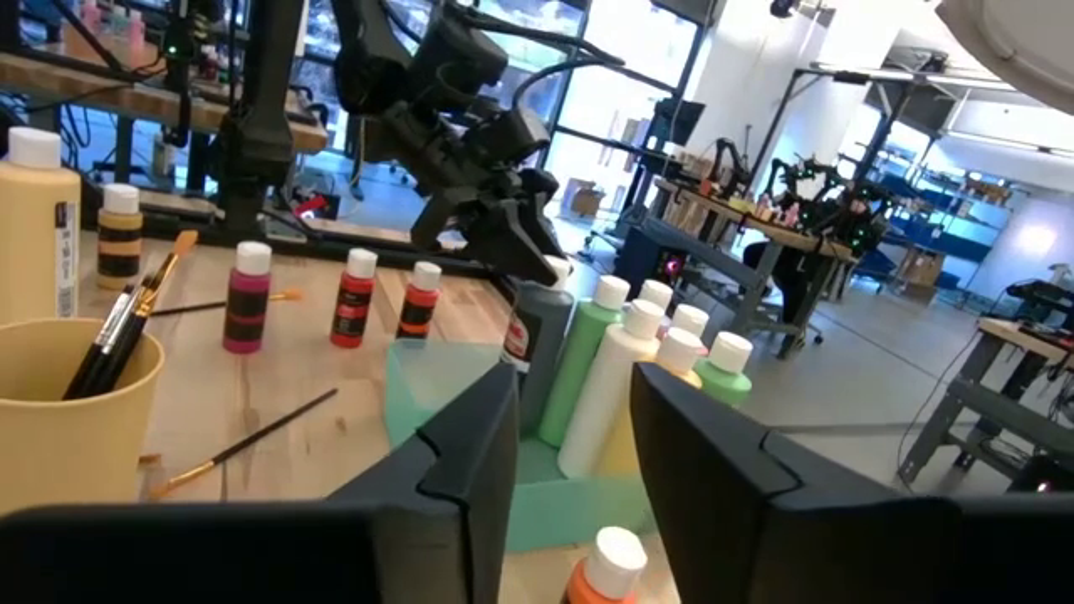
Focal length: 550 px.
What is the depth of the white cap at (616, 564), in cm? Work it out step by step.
Actual size ≈ 2.4 cm
Opposite edges: (592, 552), (638, 575)
Size in pixels = √((638 - 592)² + (575 - 552)²) = 51 px
Distance from the camera = focal length · actual size / size in pixels = 550 · 2.4 / 51 = 25.9 cm
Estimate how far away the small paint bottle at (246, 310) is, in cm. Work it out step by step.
Actual size ≈ 10.2 cm
Opposite edges: (241, 352), (255, 242)
Size in pixels = √((255 - 241)² + (352 - 242)²) = 111 px
Distance from the camera = focal length · actual size / size in pixels = 550 · 10.2 / 111 = 50.5 cm
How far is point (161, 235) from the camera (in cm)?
65.6
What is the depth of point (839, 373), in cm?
365.9
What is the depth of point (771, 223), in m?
3.237
